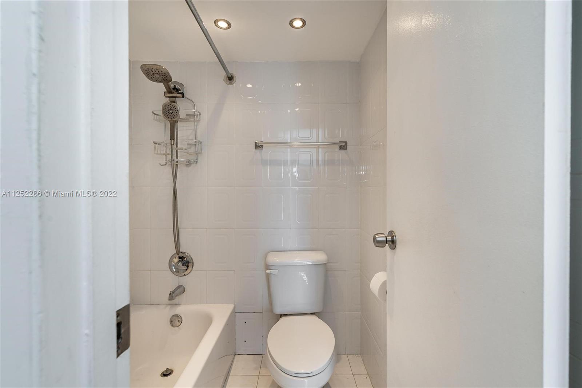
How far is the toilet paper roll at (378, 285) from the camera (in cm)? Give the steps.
Edges: (382, 271), (381, 301)
Actual size: about 12.9 cm
Size in pixels = sqrt((382 - 381)^2 + (301 - 271)^2) = 30 px
Focal length: about 260 px
Depth = focal length * actual size / size in pixels = 260 * 12.9 / 30 = 111.8 cm
